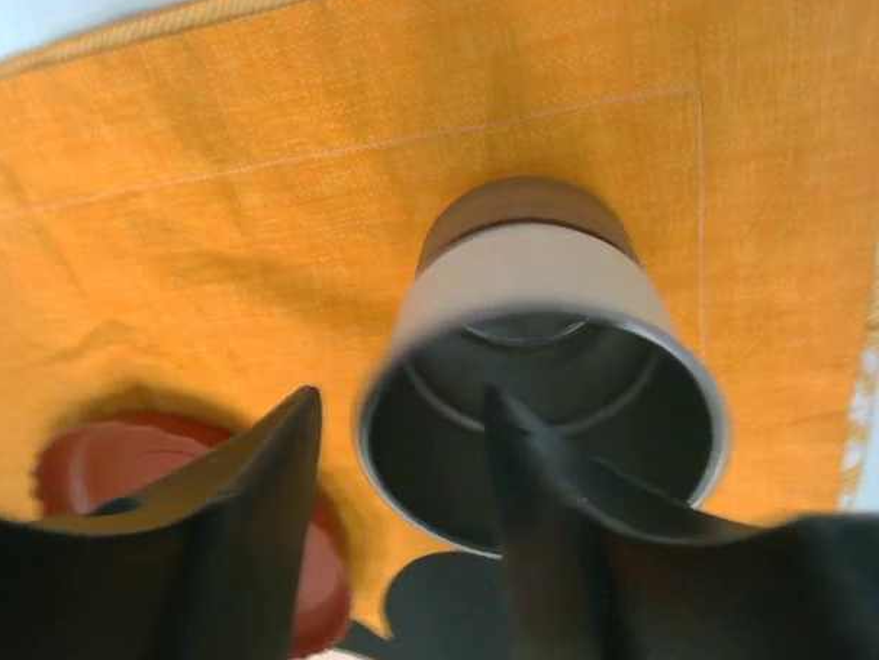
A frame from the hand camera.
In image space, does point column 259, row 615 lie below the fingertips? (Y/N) Y
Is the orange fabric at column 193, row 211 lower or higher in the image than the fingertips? Higher
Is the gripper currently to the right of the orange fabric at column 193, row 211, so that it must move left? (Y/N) Y
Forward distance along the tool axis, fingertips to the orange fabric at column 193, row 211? Roughly 0.082 m
